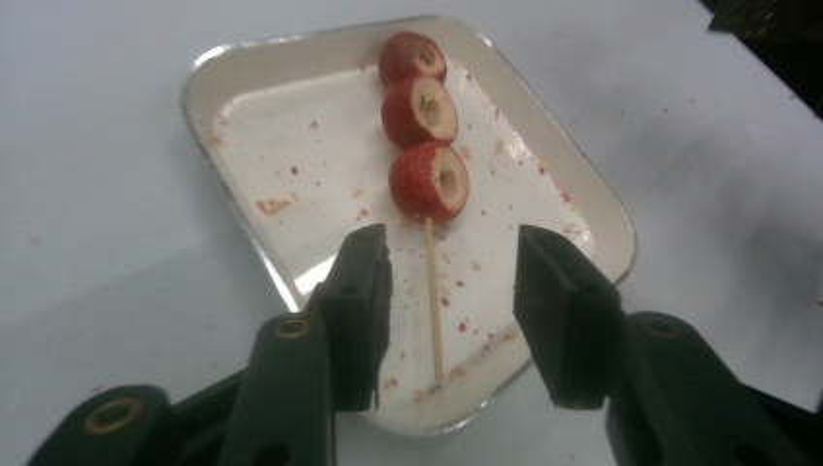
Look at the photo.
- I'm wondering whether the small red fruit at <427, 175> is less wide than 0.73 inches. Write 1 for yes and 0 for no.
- 0
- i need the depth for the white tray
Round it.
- 7 inches.
